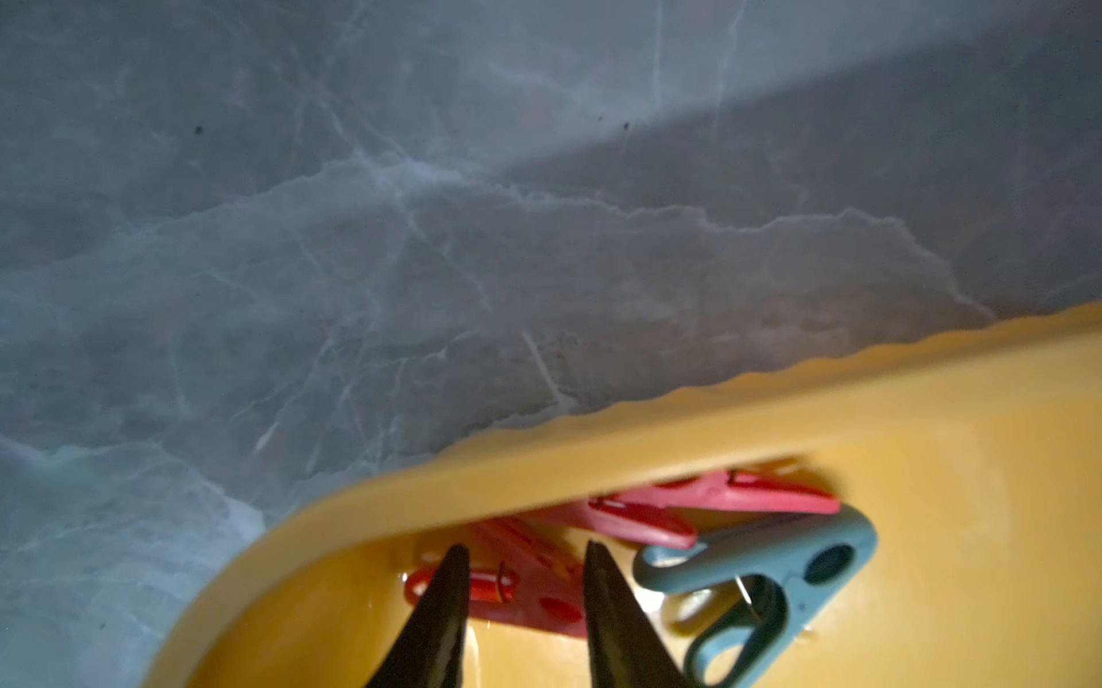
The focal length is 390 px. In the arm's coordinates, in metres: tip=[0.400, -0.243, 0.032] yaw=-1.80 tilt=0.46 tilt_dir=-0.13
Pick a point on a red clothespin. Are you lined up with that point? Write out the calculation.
Red clothespin: at (536, 591)
Going straight down, the gripper lands at: (534, 563)
Offset right in the image ≈ 0.001 m
Offset up in the image ≈ -0.006 m
Image right, in the arm's axes = (cos(yaw), sin(yaw)) = (cos(-1.80), sin(-1.80)) = (-0.227, -0.974)
Image up, in the arm's axes = (-sin(yaw), cos(yaw)) = (0.974, -0.227)
Move = offset right × image right + offset up × image up = 0.001 × (-0.227, -0.974) + (-0.006) × (0.974, -0.227) = (-0.006, 0.000) m
Goal = tip + move = (0.400, -0.243) + (-0.006, 0.000) = (0.394, -0.243) m
Distance to move = √((-0.006)² + 0.000²) = 0.006 m
Lined up (within 0.02 m)? 0.006 < 0.02, so yes
